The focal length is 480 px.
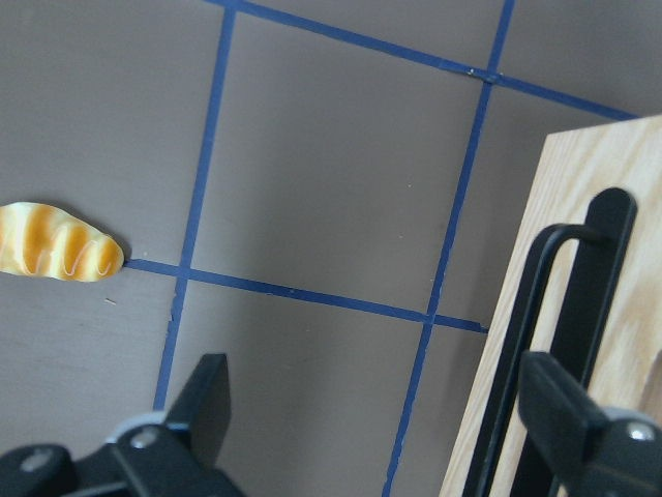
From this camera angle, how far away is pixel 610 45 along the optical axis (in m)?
0.462

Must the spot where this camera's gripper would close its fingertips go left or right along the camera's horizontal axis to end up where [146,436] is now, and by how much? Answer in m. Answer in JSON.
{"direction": "left", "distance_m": 0.050}

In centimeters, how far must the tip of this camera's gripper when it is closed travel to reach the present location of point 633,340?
14.1

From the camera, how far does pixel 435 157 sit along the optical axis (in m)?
0.454

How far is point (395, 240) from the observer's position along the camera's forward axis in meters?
0.460

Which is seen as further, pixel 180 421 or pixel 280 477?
pixel 280 477

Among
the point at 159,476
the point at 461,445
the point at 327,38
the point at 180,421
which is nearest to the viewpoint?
the point at 159,476

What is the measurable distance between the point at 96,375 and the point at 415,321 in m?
0.300

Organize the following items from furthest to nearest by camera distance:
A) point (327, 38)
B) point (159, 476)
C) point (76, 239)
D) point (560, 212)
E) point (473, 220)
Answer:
point (473, 220) > point (327, 38) > point (76, 239) > point (560, 212) > point (159, 476)

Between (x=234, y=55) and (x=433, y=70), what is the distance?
0.179m

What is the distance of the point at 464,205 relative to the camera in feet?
1.524

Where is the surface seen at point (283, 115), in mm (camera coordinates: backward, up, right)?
(-430, 117, -49)

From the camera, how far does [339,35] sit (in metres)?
0.427

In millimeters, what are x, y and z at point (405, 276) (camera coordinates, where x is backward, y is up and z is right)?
(-466, -29, 64)

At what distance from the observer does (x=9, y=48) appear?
0.393 meters

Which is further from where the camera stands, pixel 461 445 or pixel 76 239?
pixel 76 239

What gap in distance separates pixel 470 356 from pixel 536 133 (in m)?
0.228

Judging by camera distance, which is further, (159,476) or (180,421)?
(180,421)

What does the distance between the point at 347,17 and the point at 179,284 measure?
0.281 m

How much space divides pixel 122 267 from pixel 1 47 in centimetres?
20.3

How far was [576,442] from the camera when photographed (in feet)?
0.361

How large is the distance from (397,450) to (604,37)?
45.2 centimetres

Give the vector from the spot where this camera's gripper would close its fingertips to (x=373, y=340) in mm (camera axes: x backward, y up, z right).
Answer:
(-312, -52, 22)

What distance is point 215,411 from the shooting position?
0.418ft

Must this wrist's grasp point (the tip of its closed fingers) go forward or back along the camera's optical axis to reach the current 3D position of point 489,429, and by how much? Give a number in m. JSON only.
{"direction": "forward", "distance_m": 0.071}

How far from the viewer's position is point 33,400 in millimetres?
436

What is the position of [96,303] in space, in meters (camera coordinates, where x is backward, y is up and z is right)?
(-0.431, -0.051, -0.216)
